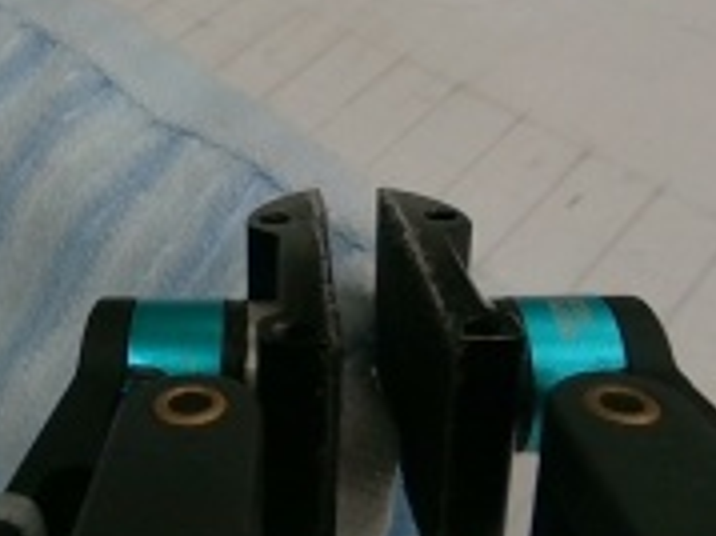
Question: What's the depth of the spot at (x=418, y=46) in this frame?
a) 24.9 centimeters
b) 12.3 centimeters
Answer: a) 24.9 centimeters

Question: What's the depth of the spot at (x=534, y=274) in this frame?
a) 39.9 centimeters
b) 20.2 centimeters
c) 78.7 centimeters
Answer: b) 20.2 centimeters

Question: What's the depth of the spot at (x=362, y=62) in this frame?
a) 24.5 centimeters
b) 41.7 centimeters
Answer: a) 24.5 centimeters

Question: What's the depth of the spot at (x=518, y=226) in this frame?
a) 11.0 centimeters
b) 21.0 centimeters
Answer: b) 21.0 centimeters

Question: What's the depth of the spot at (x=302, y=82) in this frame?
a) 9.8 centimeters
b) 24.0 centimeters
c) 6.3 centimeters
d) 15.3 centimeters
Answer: b) 24.0 centimeters

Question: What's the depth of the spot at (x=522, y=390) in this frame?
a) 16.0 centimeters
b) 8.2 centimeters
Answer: b) 8.2 centimeters

